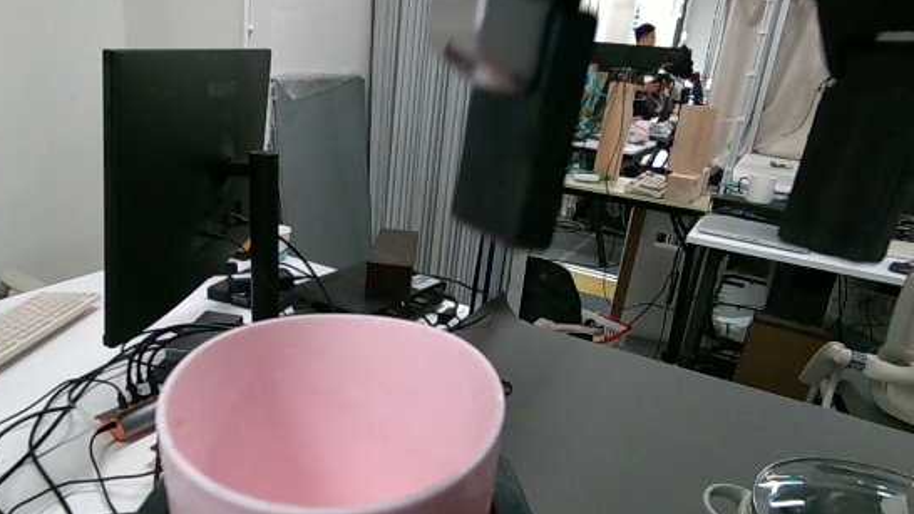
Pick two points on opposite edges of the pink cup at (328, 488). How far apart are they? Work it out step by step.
Physical span ≈ 5.5 cm
Endpoints: (168, 488), (491, 488)
Span in the image = 491 - 168 = 323 px
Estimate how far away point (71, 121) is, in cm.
234.0
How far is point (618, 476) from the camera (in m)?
0.798
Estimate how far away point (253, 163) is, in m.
0.894
